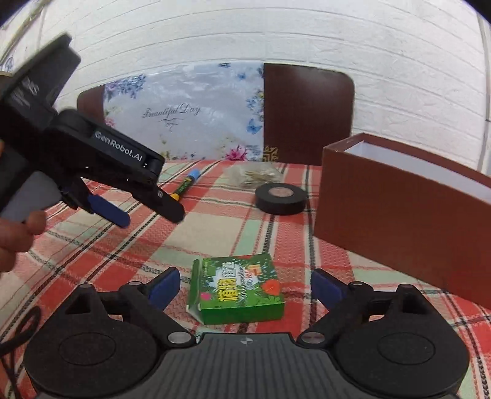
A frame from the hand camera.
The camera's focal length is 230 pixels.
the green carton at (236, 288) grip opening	2.7 inches.
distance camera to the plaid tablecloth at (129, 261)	8.0 inches.
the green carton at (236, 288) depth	6.3 inches.
